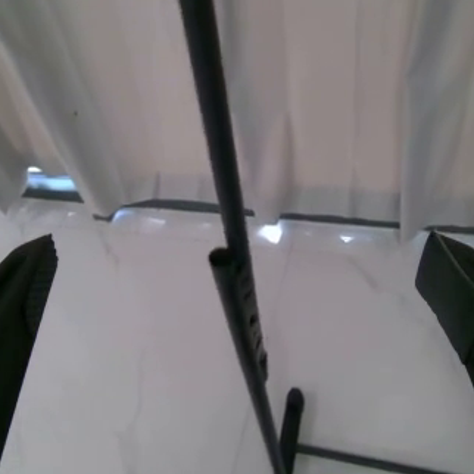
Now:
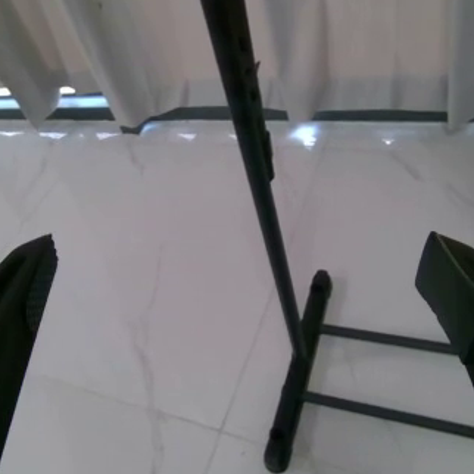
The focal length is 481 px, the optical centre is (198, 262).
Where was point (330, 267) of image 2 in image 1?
[302, 382]
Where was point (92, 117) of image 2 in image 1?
[60, 197]
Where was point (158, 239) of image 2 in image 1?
[138, 343]
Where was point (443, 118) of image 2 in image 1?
[396, 226]
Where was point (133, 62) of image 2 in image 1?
[106, 158]
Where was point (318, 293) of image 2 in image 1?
[293, 413]
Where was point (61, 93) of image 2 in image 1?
[28, 173]
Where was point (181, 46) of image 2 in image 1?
[153, 146]
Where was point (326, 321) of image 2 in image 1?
[300, 440]
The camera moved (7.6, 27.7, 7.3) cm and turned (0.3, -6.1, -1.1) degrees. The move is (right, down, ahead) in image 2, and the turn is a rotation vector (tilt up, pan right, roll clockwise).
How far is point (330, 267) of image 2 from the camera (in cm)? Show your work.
Same point in image 1: (302, 382)
Lens distortion: small
Corrected for the turn = (302, 382) rotated by (-0.3, 6.1, 1.1) degrees = (355, 391)
Shift in y = 391 - 267 = 124 px
Pixels from centre = 391 - 262 = 129 px
Depth = (focal length × move down - pixels from centre × move ahead) / shift = (481 × 27.7 - 129 × 7.3) / 124 = (13323.7 - 941.7) / 124 = 12382 / 124 = 99.9 cm
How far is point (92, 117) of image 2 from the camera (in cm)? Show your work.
Same point in image 1: (60, 197)
Lens distortion: small
Corrected for the turn = (60, 197) rotated by (-0.3, 6.1, 1.1) degrees = (115, 199)
Shift in y = 199 - 117 = 82 px
Pixels from centre = 199 - 262 = -63 px
Depth = (focal length × move down - pixels from centre × move ahead) / shift = (481 × 27.7 - (-63) × 7.3) / 82 = (13323.7 - (-459.9)) / 82 = 13783.6 / 82 = 168.1 cm
